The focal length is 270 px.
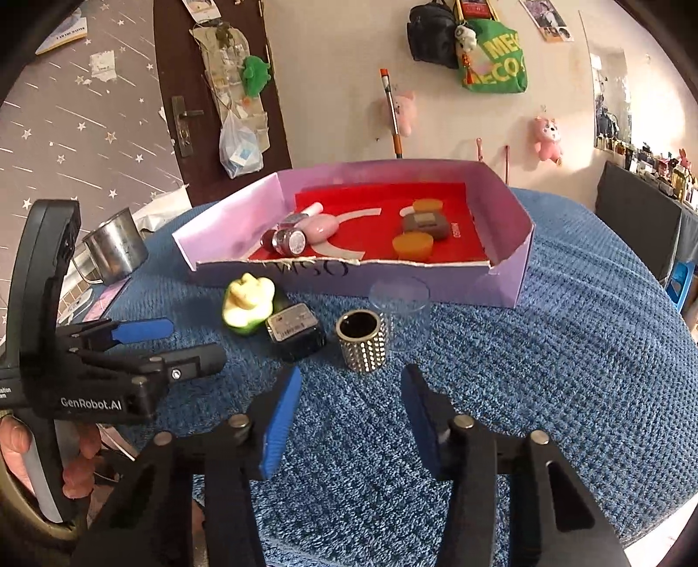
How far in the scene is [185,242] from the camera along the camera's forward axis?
24.6 cm

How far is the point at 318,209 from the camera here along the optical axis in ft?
1.18

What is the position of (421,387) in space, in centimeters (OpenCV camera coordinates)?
(2.7, 3.2, 9.4)

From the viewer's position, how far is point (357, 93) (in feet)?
3.48

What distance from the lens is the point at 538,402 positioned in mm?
116

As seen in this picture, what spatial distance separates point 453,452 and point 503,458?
0.054 ft

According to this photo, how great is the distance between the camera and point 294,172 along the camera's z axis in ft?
1.24

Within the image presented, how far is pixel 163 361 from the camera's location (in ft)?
0.36

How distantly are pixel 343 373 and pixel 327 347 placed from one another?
0.03 meters

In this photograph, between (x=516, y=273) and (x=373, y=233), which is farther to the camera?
(x=373, y=233)

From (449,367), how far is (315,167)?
0.34 metres

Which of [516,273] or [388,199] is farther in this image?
[388,199]

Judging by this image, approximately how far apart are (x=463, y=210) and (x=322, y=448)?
31.6cm

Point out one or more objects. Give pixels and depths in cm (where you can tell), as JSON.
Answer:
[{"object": "clear cup", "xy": [399, 305]}, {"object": "black box", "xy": [295, 334], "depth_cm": 16.4}, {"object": "studded ring", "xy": [364, 345]}]

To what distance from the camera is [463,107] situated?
95.0cm

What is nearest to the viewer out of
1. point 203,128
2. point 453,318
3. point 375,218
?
point 453,318

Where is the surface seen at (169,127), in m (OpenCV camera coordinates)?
(-0.640, -0.621, 0.630)

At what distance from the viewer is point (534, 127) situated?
86.1cm
